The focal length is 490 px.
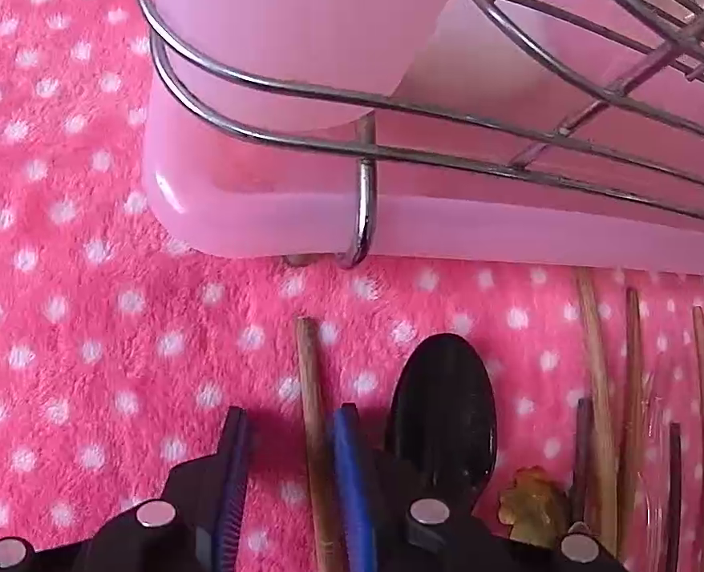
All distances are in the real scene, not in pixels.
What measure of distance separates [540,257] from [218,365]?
0.09 m

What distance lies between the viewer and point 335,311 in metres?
0.14

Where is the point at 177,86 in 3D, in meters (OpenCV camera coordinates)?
(-0.036, -0.043, 0.095)

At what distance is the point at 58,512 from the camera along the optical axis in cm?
10.3

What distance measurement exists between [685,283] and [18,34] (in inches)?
10.83

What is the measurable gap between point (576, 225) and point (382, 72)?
0.232 feet

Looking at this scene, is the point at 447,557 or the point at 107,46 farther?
the point at 107,46

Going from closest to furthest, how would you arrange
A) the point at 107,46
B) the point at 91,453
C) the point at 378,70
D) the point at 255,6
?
the point at 255,6, the point at 378,70, the point at 91,453, the point at 107,46

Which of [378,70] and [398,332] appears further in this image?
[398,332]

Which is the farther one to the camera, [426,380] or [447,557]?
[426,380]

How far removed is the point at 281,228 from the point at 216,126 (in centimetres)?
2.6

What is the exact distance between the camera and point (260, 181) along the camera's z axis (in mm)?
104

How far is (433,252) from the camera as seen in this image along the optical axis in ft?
0.39

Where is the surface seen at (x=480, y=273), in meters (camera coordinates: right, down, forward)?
(0.040, -0.004, 0.151)

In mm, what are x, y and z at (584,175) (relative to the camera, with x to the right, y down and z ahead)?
(65, -30, 123)

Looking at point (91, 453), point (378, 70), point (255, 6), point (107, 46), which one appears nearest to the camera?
point (255, 6)

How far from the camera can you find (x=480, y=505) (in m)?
0.14

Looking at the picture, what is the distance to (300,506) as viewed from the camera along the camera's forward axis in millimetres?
122

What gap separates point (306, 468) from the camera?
0.408 ft

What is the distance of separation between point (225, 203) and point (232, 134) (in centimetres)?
1.5

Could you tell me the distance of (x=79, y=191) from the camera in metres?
0.12

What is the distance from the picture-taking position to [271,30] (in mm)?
70
